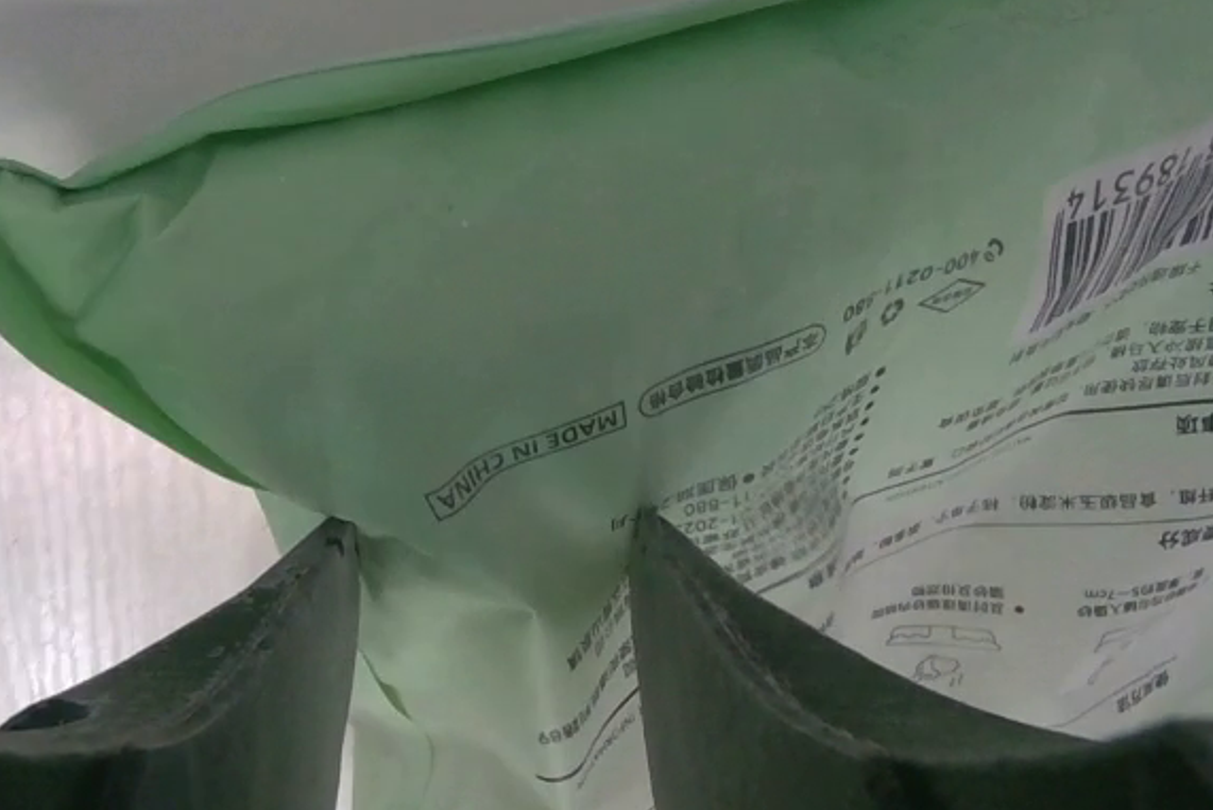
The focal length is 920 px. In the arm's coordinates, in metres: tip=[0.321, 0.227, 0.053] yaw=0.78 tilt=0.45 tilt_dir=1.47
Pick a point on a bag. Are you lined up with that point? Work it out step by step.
Bag: at (872, 264)
Where the gripper would land: (497, 527)
Offset right in the image ≈ 0.063 m
Offset up in the image ≈ 0.038 m
Image right, in the arm's axes = (cos(yaw), sin(yaw)) = (cos(0.78), sin(0.78)) = (0.711, 0.703)
Image up, in the arm's axes = (-sin(yaw), cos(yaw)) = (-0.703, 0.711)
Move = offset right × image right + offset up × image up = 0.063 × (0.711, 0.703) + 0.038 × (-0.703, 0.711) = (0.018, 0.071) m
Goal = tip + move = (0.321, 0.227) + (0.018, 0.071) = (0.339, 0.298) m
Distance to move = √(0.018² + 0.071²) = 0.073 m
Lined up (within 0.02 m)? 0.073 ≥ 0.02, so no
